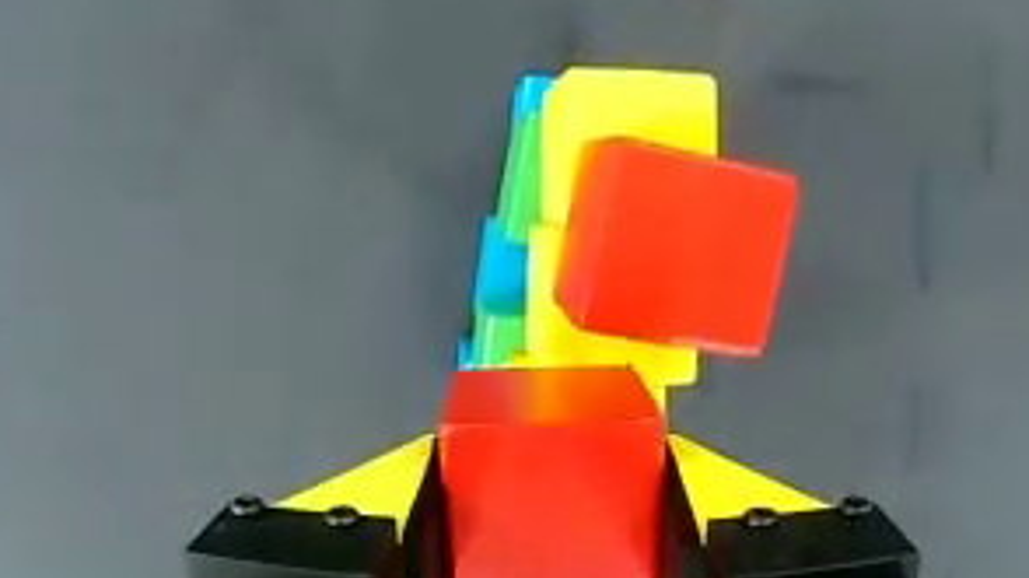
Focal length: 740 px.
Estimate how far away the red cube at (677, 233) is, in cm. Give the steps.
Actual span ≈ 2.8 cm
Edge pixels: (656, 340), (694, 155)
Span in pixels = √((694 − 656)² + (340 − 155)²) = 189 px
Distance = focal length × actual span / span in pixels = 740 × 2.8 / 189 = 11.0 cm
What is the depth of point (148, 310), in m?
0.203
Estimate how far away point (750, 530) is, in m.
0.077
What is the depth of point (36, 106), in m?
0.197
